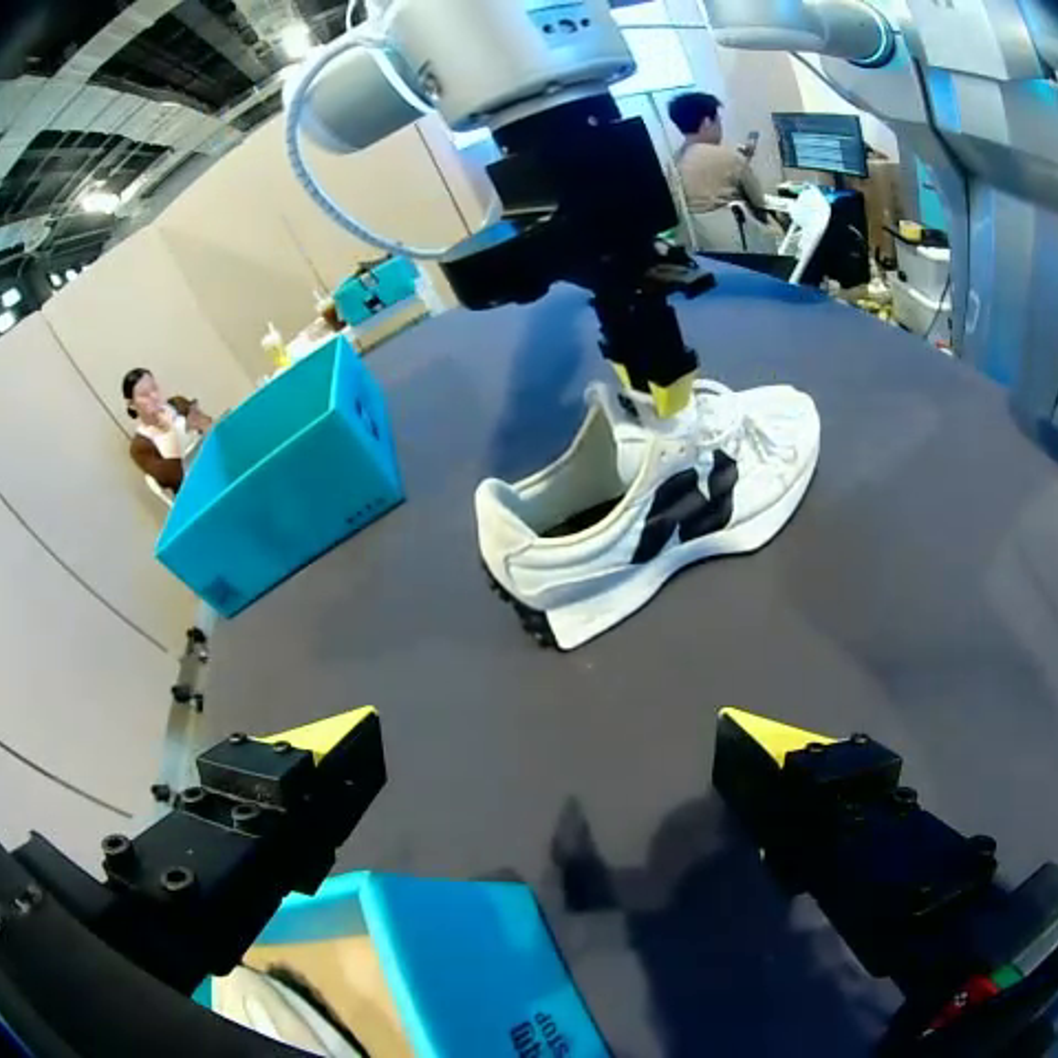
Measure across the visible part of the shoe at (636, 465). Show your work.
Physical span ≈ 14.1 cm
Opposite edges: (592, 384), (690, 564)
Apparent span = √((690 - 592)² + (564 - 384)²) = 205 px
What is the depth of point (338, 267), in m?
1.938
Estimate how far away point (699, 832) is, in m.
0.215
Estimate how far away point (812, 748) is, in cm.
7.5
